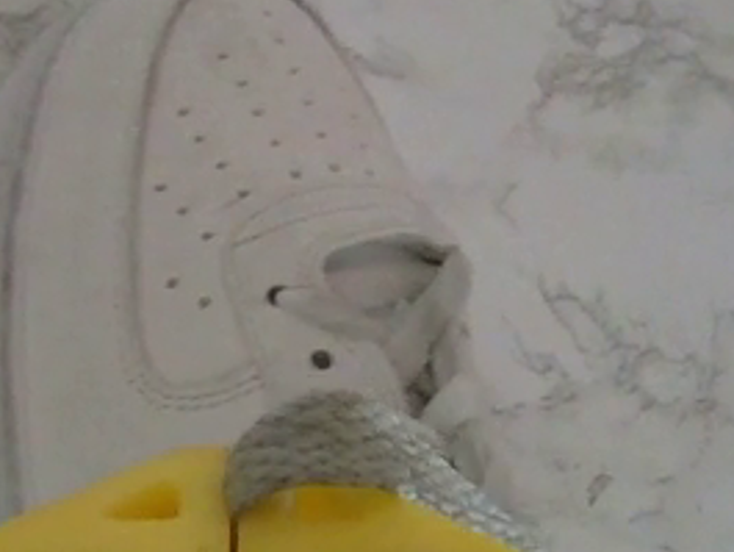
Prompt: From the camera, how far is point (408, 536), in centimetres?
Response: That's 7.8 cm.

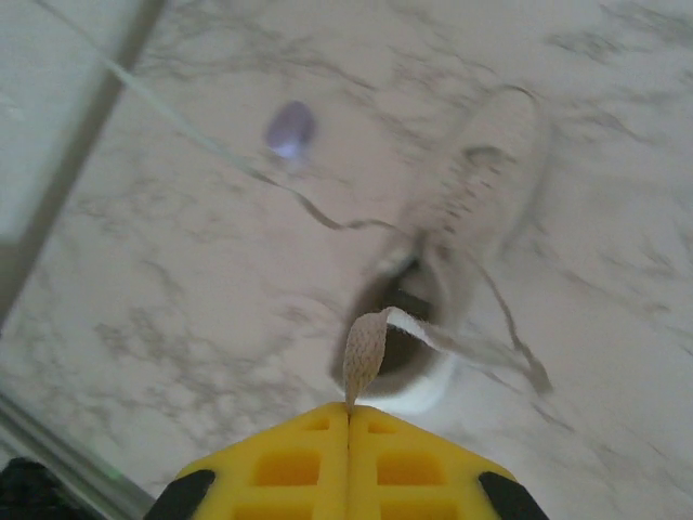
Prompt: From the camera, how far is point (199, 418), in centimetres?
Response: That's 41.5 cm.

